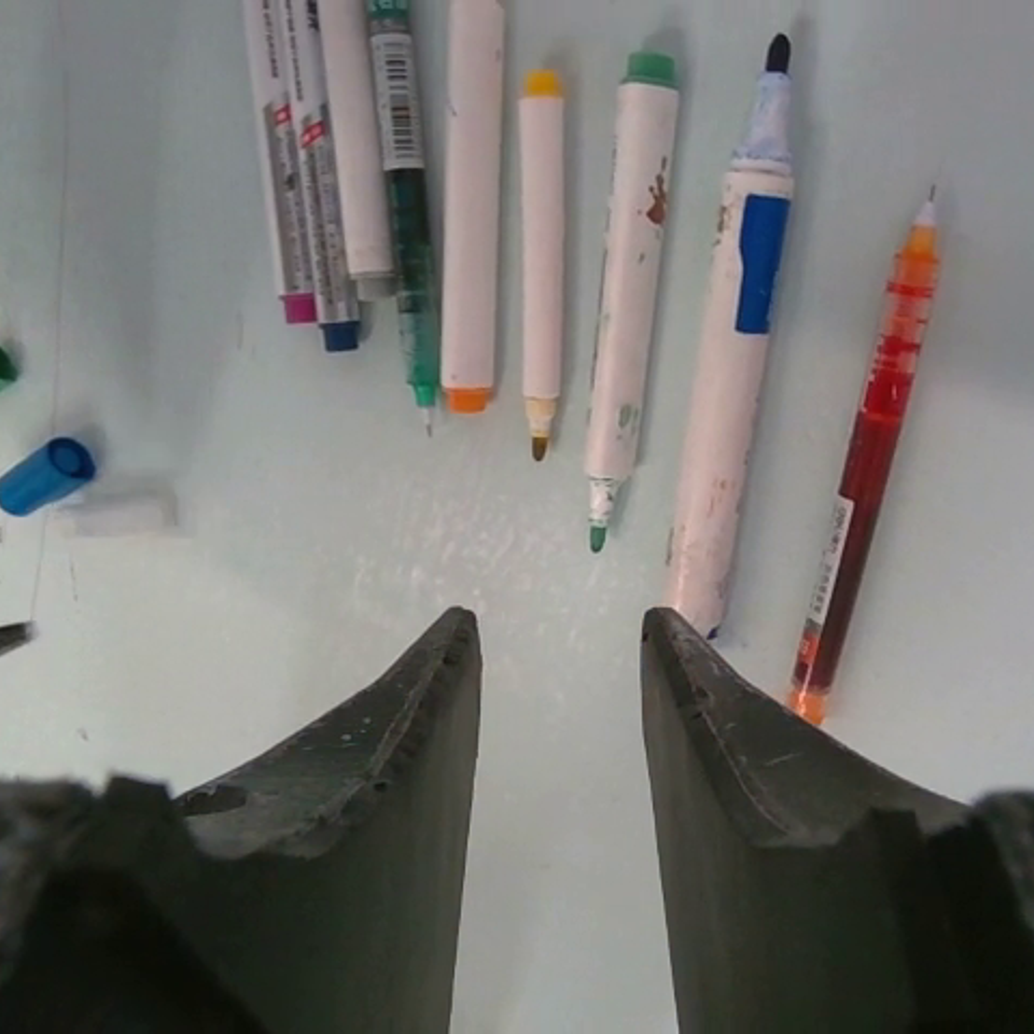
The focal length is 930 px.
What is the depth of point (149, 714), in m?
0.31
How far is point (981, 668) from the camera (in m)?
0.21
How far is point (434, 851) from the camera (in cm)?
11.3
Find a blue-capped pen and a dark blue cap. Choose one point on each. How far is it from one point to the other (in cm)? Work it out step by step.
Blue-capped pen: pixel (759, 182), depth ≈ 18.9 cm
Dark blue cap: pixel (54, 472), depth ≈ 28.2 cm
Difference in the image plane ≈ 20.3 cm
Depth difference = 28.2 - 18.9 = 9.3 cm
Straight-line distance = √(difference in the image plane² + depth difference²) = √(20.3² + 9.3²) = 22.3 cm
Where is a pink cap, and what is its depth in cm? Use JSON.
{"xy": [302, 306], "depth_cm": 24.0}
